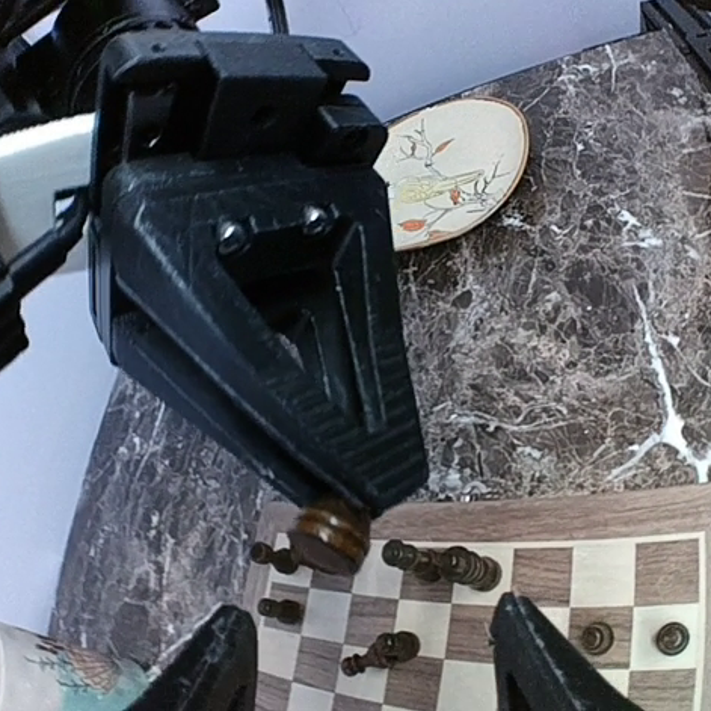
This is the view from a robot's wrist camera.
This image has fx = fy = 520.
1. What is the separation between the fingertips and the dark pawn at (471, 569)?
13.4 cm.
2. Tell me whether the cup or the board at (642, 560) is closer to the end effector's fingertips.
The board.
